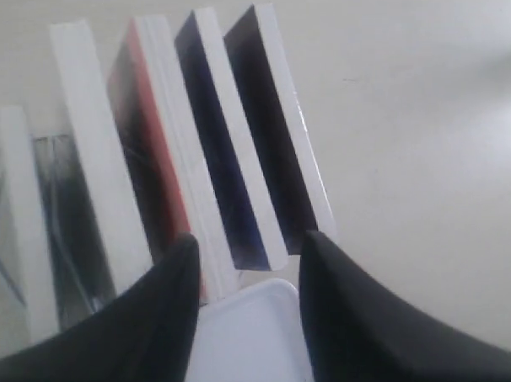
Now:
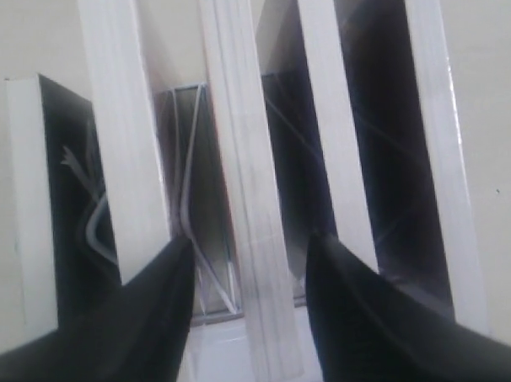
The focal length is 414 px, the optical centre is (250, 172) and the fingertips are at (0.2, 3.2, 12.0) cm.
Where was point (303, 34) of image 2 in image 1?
[210, 70]
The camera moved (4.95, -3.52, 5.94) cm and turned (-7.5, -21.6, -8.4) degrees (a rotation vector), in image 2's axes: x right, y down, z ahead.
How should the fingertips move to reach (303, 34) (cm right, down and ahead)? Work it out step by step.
In image 1: (210, 70)
Lens distortion: small
Without the rotation = (210, 70) rotated by (7.5, 21.6, 8.4) degrees = (392, 11)
Shift in x = 392 − 303 = 89 px
Pixels from centre = 392 − 250 = 142 px
Depth = (focal length × move right − pixels from centre × move ahead) / shift = (414 × 4.95 − 142 × 5.94) / 89 = (2049.3 − 843.48) / 89 = 1205.82 / 89 = 13.5 cm
Right of the camera = (x − centre x) × depth / focal length = (303 − 250) × 13.5 / 414 = 1.7 cm
Down from the camera = (y − centre y) × depth / focal length = (34 − 172) × 13.5 / 414 = -4.5 cm
From the fingertips = (right, down, depth) − fingertips = (1.7, -4.5, 13.5) − (0.2, 3.2, 12.0) = (1.5, -7.7, 1.5) cm
Between the fingers? no
